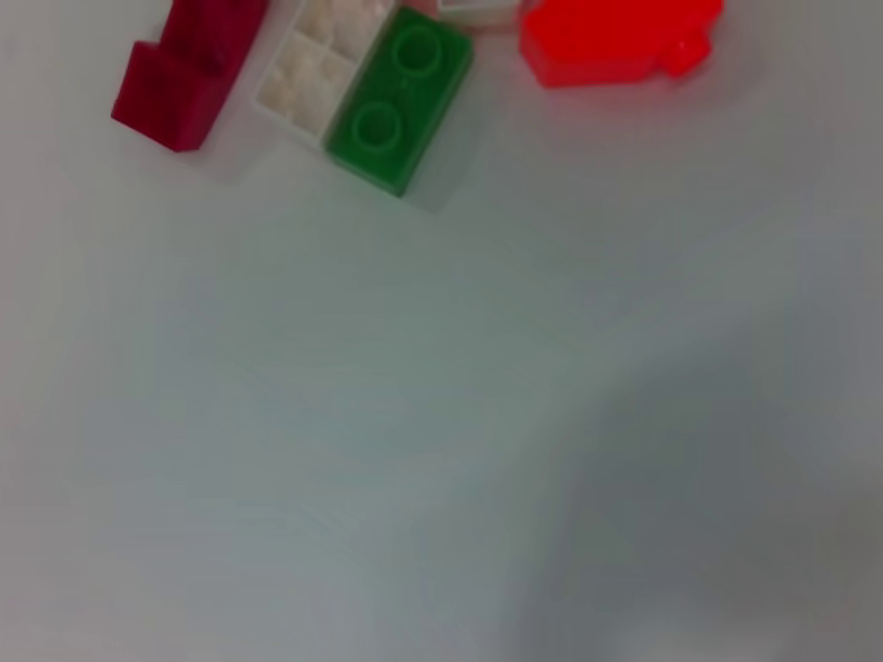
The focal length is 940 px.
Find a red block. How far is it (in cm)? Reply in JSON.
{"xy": [178, 81], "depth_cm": 18.3}
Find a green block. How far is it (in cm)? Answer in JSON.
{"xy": [393, 112], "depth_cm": 17.7}
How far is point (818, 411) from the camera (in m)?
0.182
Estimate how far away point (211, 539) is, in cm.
19.1
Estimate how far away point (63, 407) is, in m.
0.194
